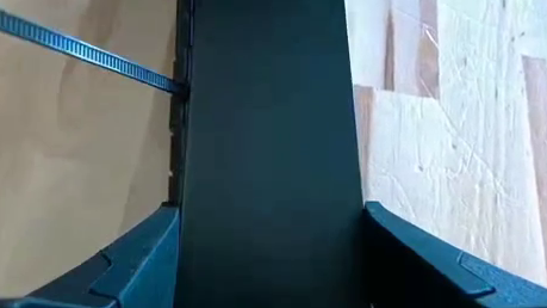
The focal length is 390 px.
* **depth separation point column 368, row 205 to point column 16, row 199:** 1.6 inches
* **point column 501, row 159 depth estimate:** 7.4 inches
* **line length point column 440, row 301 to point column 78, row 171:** 5.5 inches
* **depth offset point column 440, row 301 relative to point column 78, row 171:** -3.3 inches
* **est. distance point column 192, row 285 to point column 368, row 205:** 2.0 inches
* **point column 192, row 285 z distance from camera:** 3.5 inches
